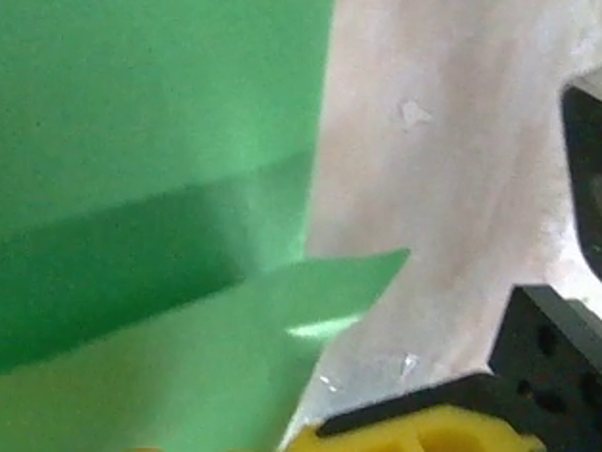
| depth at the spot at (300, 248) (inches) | 5.4 |
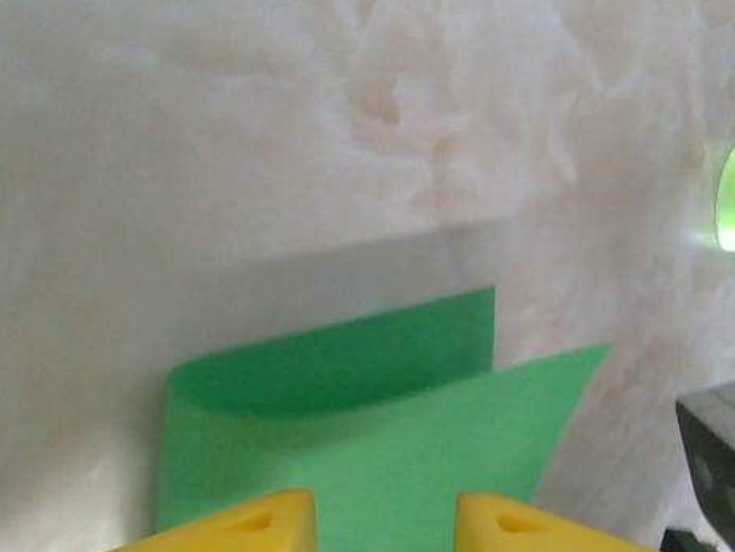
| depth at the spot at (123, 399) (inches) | 4.1 |
